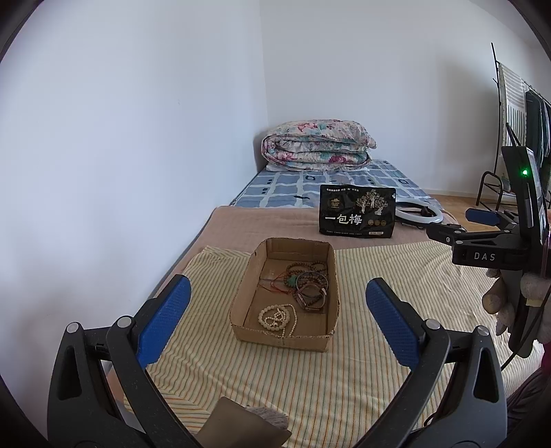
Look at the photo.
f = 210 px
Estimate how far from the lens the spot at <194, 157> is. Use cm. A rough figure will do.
64
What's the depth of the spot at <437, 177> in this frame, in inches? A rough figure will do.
64
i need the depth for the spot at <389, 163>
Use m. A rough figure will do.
1.55
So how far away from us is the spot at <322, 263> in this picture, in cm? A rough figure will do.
50
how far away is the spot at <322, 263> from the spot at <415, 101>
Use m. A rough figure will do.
1.81
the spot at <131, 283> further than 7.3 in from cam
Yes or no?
Yes
